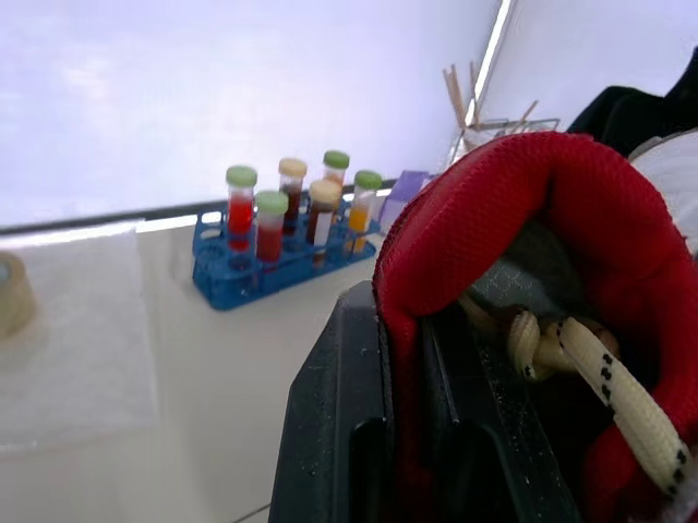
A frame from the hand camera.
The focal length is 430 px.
Figure out whether pixel <268, 241> or pixel <385, 274> is nearer the camera.
pixel <385, 274>
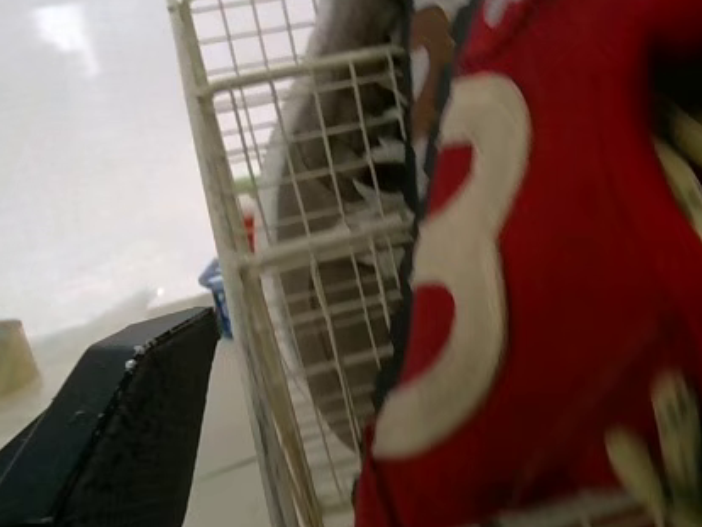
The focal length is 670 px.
Figure out whether pixel <311, 88> or pixel <395, 495> is nearer the camera.
pixel <395, 495>
